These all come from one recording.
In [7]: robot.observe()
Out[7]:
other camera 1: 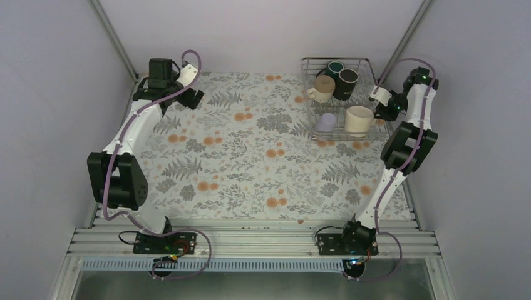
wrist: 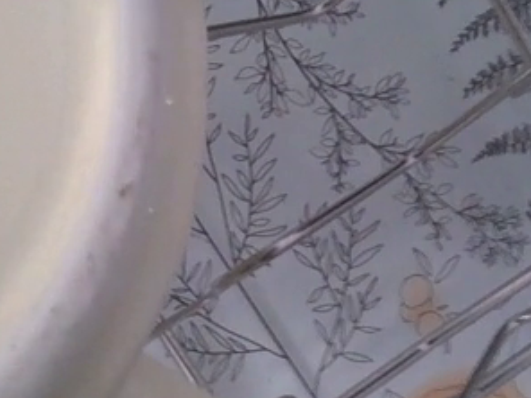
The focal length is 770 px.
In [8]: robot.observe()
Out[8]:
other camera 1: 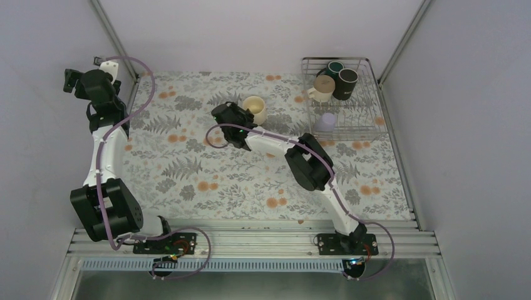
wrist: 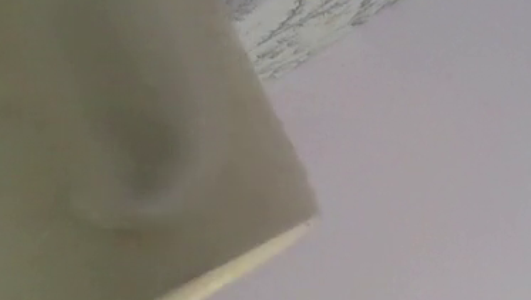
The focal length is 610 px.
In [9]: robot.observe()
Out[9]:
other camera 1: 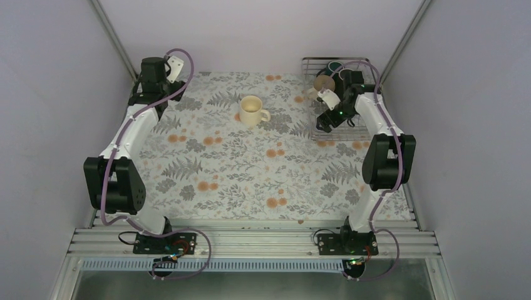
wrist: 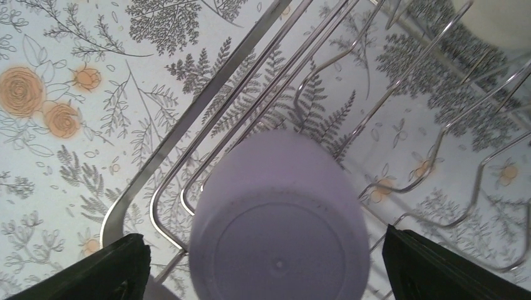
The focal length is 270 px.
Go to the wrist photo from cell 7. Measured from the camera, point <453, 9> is 20.9 centimetres away.
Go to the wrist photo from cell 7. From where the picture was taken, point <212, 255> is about 20.2 centimetres away.
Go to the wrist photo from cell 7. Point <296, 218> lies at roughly 20.5 centimetres from the camera.
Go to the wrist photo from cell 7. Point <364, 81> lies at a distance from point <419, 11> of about 2.4 centimetres.
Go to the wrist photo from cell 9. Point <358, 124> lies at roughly 20.5 centimetres from the camera.
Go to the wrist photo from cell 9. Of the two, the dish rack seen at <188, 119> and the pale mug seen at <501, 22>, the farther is the dish rack.
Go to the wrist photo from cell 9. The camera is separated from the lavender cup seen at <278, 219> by 8.2 centimetres.
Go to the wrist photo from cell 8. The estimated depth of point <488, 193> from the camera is 35.5 centimetres.
